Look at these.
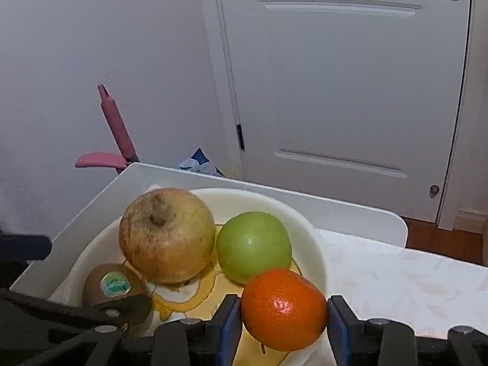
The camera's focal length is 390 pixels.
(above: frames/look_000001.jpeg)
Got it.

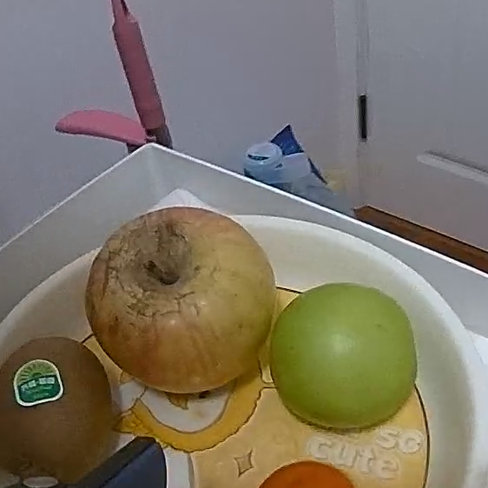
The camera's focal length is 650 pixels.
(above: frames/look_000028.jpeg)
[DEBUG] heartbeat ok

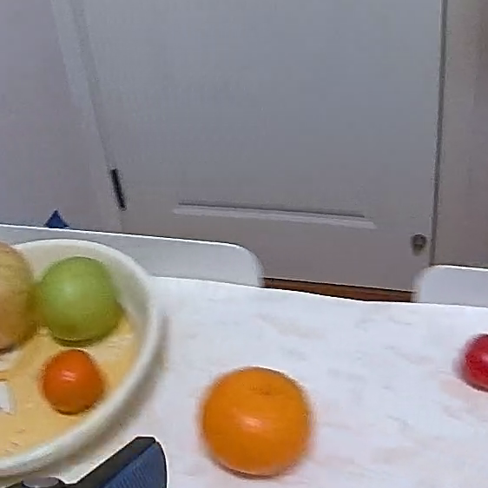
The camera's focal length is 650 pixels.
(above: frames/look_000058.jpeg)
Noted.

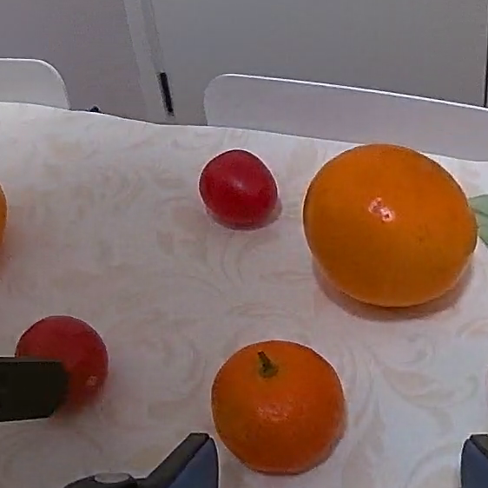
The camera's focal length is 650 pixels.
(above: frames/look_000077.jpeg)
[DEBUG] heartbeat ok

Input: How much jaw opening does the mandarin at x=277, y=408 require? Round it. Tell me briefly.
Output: Looks like 4 cm.
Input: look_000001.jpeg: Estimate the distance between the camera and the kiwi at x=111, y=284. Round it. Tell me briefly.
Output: Estimated at 25 cm.
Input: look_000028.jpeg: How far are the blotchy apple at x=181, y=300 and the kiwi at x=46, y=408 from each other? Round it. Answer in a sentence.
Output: They're about 6 cm apart.
